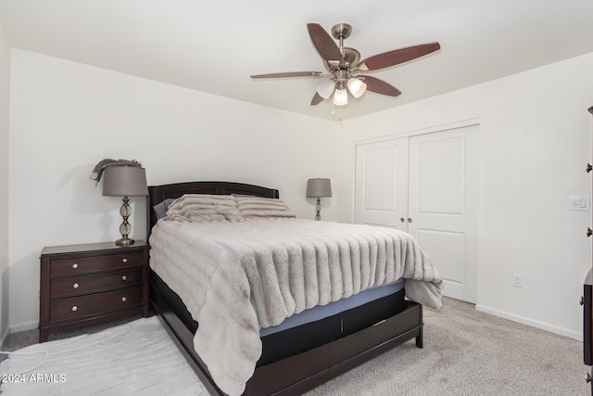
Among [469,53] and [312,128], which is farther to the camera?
[312,128]

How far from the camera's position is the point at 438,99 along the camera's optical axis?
12.0ft

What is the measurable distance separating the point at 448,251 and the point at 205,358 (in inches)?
123

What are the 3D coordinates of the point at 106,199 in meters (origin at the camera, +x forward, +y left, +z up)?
(3.00, 1.88, -0.02)

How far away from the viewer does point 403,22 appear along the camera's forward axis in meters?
2.16

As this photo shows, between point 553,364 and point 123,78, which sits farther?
point 123,78

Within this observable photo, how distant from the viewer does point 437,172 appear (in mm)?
3738

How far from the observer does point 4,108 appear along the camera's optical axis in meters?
2.43

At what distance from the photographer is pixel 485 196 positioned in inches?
127

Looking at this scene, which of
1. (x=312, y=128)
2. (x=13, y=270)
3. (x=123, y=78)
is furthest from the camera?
(x=312, y=128)

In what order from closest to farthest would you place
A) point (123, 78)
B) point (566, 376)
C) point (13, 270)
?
point (566, 376)
point (13, 270)
point (123, 78)

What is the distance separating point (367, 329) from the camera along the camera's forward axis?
6.61 ft

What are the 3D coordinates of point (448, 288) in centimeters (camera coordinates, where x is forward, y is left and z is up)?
(363, -182, -109)

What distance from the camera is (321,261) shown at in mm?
1778

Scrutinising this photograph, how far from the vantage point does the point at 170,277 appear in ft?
7.23

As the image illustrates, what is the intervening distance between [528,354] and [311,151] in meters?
3.42

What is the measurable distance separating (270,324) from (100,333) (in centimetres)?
185

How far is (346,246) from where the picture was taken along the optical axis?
192cm

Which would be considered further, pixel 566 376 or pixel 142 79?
pixel 142 79

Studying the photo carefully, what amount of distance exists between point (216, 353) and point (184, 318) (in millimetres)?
759

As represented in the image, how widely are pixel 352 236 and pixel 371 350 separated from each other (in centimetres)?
77

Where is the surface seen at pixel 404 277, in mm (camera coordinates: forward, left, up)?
(2344, -834, -616)

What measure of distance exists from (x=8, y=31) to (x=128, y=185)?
1.42 m
